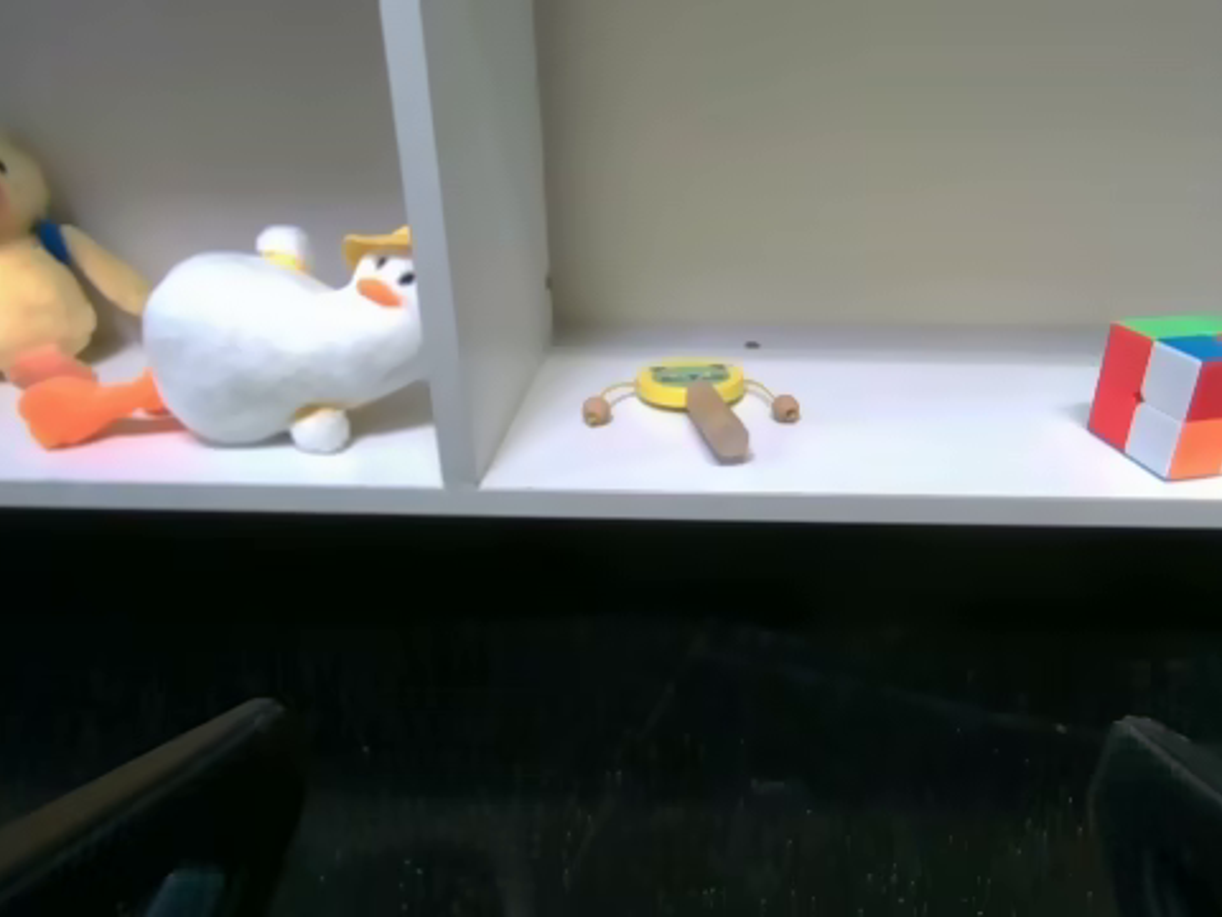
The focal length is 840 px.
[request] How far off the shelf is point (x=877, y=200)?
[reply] 6.8 cm.
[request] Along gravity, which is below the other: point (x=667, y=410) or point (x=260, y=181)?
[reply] Point (x=667, y=410).
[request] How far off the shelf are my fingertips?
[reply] 8.9 cm.
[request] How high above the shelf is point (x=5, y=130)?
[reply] 10.0 cm.
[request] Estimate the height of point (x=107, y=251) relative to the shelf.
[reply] 4.5 cm.
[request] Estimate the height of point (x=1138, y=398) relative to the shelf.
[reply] 2.7 cm.
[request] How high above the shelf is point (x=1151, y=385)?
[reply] 3.4 cm.
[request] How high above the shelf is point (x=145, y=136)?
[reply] 9.8 cm.
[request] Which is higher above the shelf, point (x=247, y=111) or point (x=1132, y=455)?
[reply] Point (x=247, y=111).
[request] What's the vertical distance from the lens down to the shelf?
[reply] 16.5 cm.
